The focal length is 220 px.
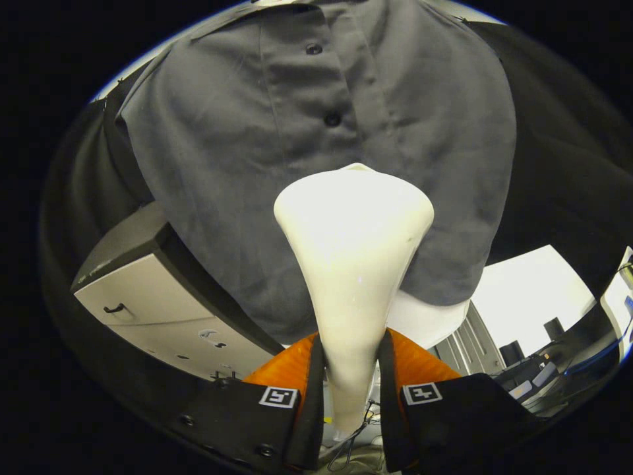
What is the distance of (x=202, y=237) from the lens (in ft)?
0.66

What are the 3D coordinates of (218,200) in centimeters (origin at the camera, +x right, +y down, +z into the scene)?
(-9.9, -4.3, 19.8)

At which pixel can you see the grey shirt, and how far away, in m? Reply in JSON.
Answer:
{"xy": [319, 145], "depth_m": 0.187}

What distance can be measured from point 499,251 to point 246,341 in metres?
1.30

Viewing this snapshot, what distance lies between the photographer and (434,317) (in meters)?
0.30

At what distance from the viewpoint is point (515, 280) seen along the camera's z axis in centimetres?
50.1

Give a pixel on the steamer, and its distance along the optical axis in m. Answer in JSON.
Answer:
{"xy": [352, 264], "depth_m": 0.121}

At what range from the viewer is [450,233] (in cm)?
21.5

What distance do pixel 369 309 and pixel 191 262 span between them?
0.812 ft

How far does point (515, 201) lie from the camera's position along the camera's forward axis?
28.69 inches

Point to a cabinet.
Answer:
(148, 296)

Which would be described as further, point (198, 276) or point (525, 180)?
point (525, 180)

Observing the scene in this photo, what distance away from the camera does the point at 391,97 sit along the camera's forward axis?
0.15 meters

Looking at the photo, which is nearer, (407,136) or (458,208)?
(407,136)

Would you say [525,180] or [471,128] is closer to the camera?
[471,128]

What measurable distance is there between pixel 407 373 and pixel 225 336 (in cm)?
38.8

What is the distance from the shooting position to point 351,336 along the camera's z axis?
0.11 meters

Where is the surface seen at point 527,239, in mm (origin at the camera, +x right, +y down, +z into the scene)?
(1070, -7, 710)

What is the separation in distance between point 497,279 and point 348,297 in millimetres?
738

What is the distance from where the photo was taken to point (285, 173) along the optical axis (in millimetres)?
201
